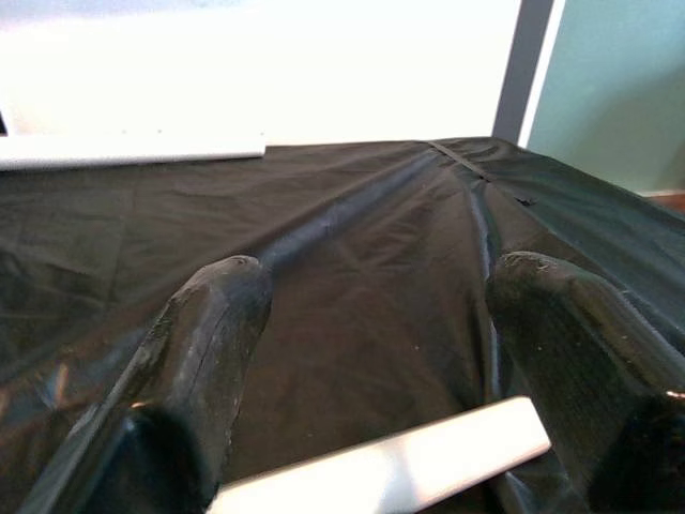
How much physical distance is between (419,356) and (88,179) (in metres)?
0.38

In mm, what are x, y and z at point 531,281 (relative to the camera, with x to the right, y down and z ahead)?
(35, 5, 83)

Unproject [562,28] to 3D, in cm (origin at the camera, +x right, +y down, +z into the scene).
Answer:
(42.3, -44.8, 85.9)

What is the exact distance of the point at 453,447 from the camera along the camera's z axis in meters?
0.18

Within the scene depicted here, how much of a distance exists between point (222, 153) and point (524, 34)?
25.07 inches

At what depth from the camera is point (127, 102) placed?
0.65m

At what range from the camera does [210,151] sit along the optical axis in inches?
19.99

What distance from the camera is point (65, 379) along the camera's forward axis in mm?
227

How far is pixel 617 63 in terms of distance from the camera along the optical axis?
0.92m

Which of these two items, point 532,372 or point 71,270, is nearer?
point 532,372

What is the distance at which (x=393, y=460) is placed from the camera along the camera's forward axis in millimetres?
166

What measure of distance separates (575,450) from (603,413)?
0.01 meters

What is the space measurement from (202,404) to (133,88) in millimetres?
709

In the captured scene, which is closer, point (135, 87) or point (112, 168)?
point (112, 168)

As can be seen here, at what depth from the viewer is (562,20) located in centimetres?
85.3

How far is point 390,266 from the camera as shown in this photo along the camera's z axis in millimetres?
353

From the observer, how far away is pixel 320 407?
0.22 m

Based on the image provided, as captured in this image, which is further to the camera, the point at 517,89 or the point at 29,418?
the point at 517,89

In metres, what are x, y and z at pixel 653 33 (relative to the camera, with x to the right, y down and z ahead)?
(0.635, -0.461, 0.910)

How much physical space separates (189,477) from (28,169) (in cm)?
49.2

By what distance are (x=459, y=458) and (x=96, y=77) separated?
2.295 ft

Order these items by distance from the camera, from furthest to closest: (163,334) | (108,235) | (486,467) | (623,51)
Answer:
(623,51)
(108,235)
(486,467)
(163,334)

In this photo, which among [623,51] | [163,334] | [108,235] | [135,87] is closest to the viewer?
[163,334]
